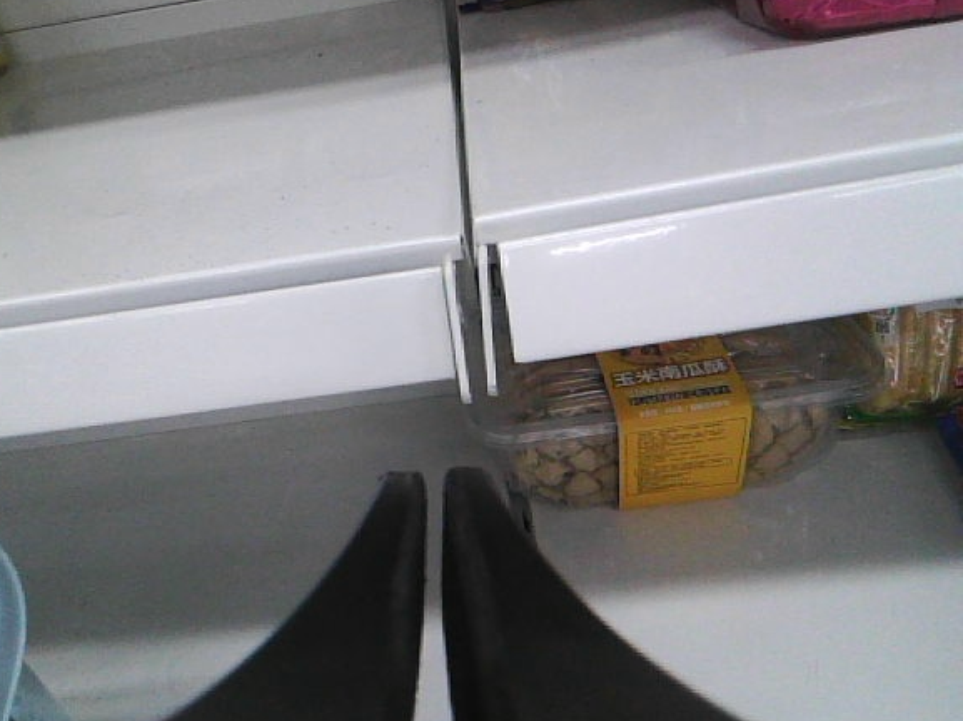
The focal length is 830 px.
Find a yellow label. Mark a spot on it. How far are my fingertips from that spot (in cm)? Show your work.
Where the fingertips would meet: pixel (427, 530), depth: about 12.0 cm
Yellow label: pixel (680, 393), depth: about 45.3 cm
Ahead = object depth - fingertip depth = 45.3 - 12.0 = 33.3 cm
Right of the fingertips: about 13.8 cm
Down from the fingertips: about 0.7 cm
Distance = sqrt(ahead^2 + right^2 + down^2) = sqrt(33.3^2 + 13.8^2 + 0.7^2) = 36.1 cm
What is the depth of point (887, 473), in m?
0.493
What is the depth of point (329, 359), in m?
0.208
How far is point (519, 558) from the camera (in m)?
0.091
